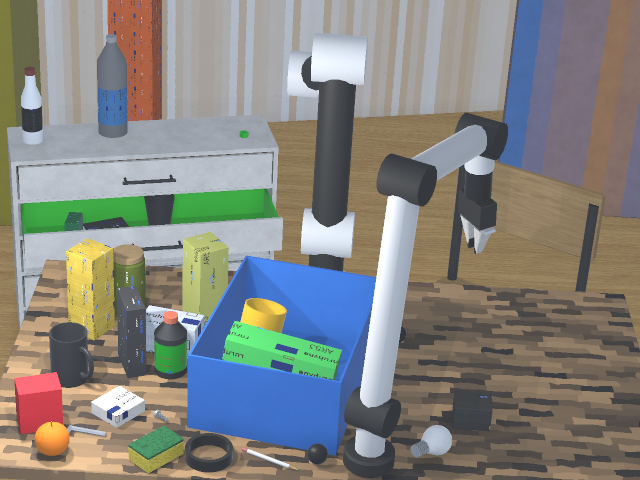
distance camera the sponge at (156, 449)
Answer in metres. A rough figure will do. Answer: roughly 2.8 metres
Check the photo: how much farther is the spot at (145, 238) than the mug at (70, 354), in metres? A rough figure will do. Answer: roughly 1.4 metres
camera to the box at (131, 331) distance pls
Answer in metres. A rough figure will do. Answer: roughly 3.0 metres
